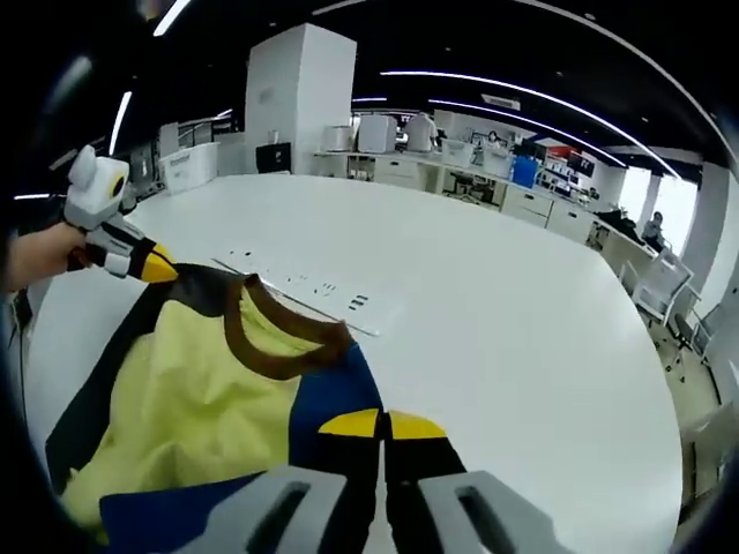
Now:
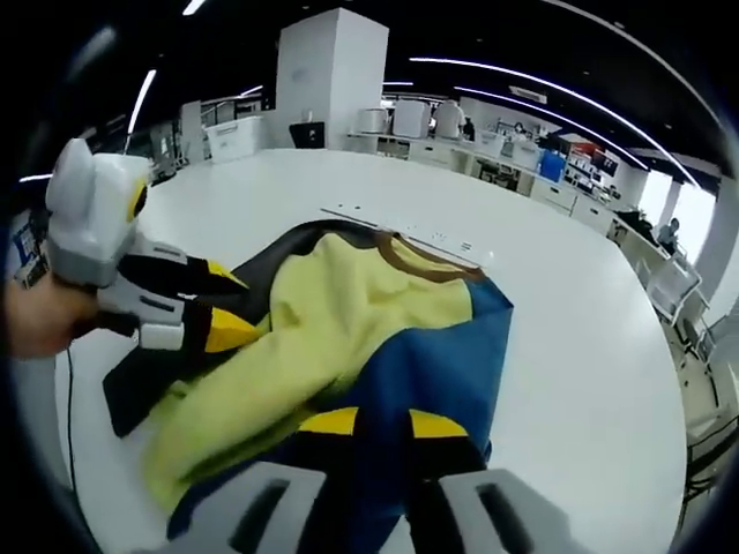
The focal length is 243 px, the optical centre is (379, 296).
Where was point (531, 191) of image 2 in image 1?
[504, 200]
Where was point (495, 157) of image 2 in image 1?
[465, 167]
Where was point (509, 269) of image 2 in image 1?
[419, 335]
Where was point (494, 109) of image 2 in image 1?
[469, 119]
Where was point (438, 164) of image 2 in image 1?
[400, 180]
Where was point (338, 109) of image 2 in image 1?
[305, 128]
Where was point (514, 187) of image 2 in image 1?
[489, 198]
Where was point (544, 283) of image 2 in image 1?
[478, 351]
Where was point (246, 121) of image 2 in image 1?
[198, 149]
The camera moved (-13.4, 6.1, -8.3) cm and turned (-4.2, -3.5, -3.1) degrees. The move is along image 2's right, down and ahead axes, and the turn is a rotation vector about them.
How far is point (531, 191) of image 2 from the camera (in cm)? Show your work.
In image 1: (504, 200)
Lens distortion: too large to triangulate
Depth ≈ 157.1 cm
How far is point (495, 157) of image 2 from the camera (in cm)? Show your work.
In image 1: (465, 167)
Lens distortion: too large to triangulate
Depth ≈ 164.8 cm
